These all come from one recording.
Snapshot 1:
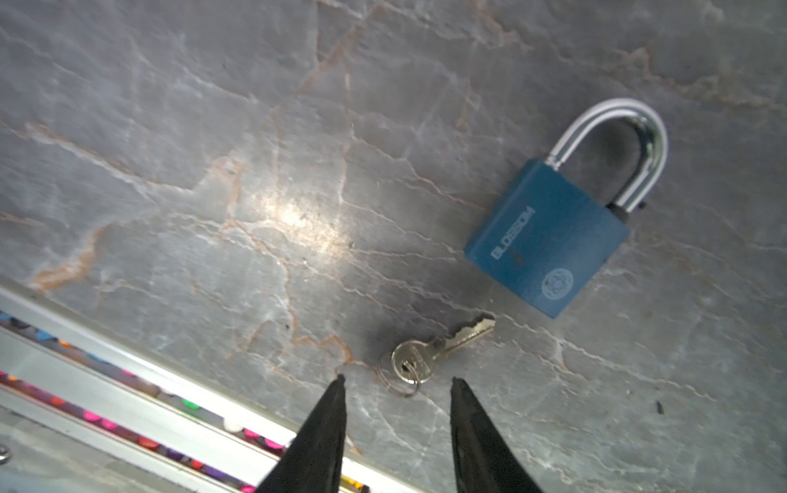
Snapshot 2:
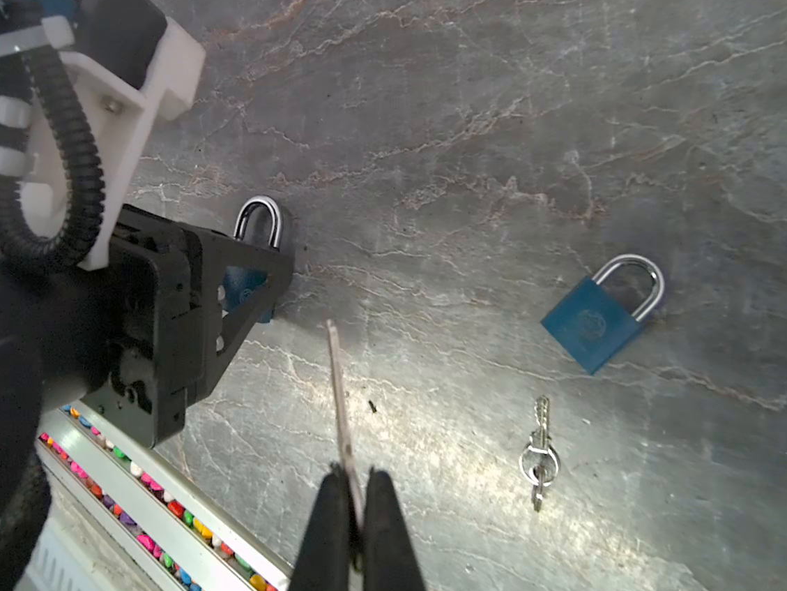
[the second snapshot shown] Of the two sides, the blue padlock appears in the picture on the right.
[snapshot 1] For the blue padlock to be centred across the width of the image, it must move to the left.
